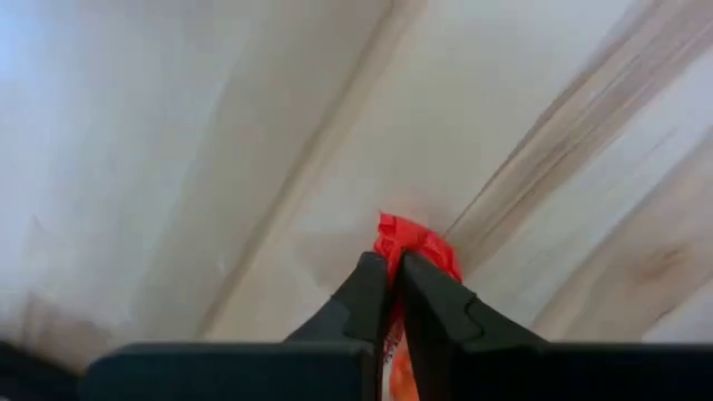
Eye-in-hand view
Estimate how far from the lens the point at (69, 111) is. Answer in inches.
4.7 inches

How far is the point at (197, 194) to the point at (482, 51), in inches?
4.2 inches

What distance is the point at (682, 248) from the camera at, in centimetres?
12.5 centimetres

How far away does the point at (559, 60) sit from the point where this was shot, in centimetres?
10.6 centimetres

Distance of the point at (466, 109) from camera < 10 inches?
yes

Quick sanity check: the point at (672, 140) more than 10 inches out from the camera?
no

